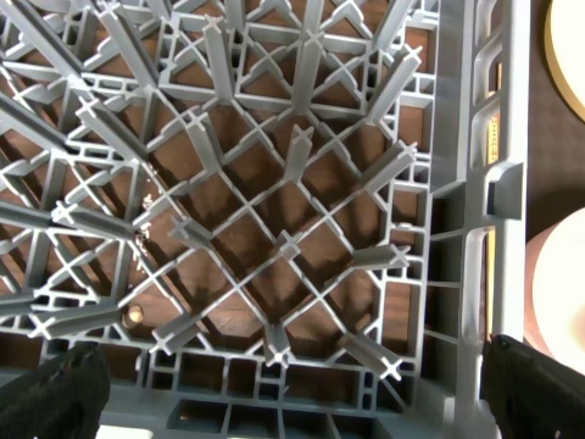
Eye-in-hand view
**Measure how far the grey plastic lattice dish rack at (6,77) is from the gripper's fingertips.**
I estimate 0.289 meters.

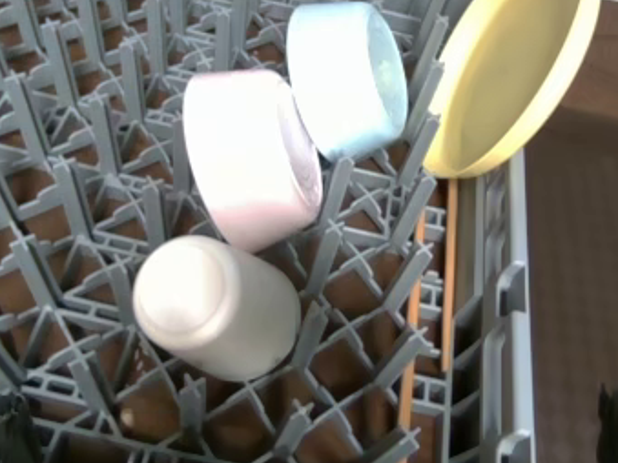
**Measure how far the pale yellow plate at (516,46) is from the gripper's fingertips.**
I estimate 0.402 meters.

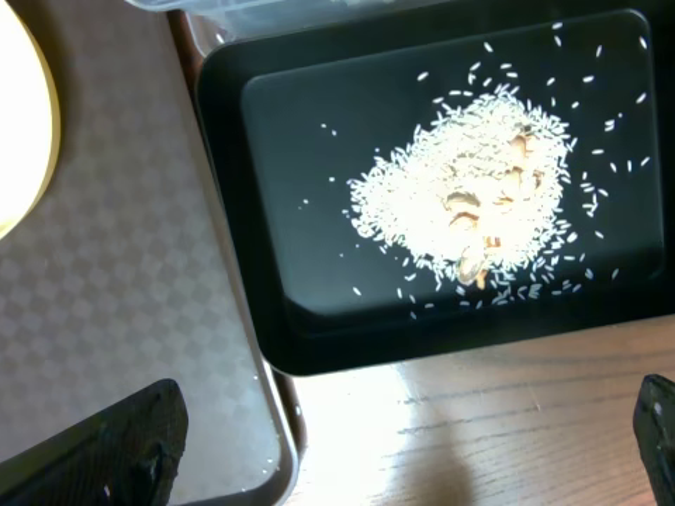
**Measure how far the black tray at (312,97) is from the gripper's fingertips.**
I estimate 0.227 meters.

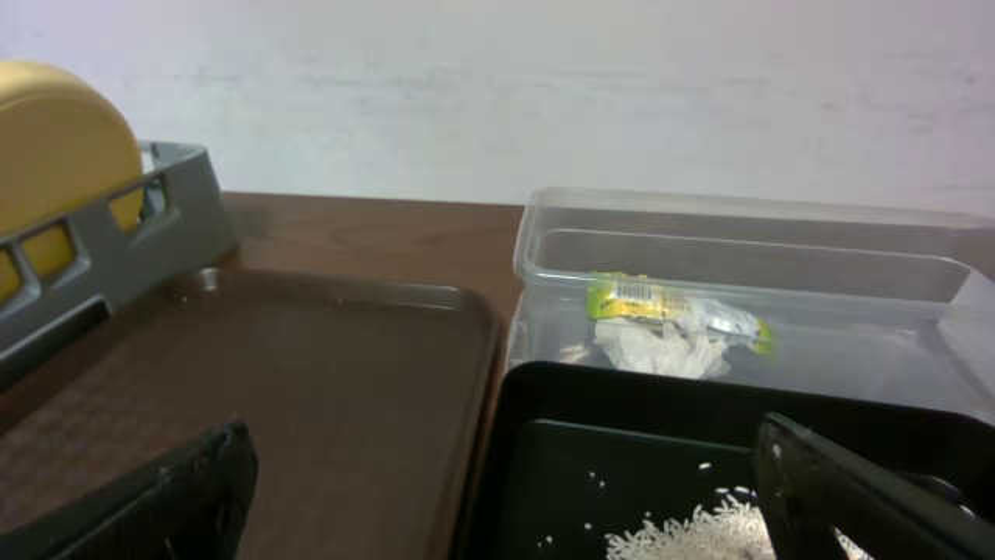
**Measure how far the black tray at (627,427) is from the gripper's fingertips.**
I estimate 0.242 meters.

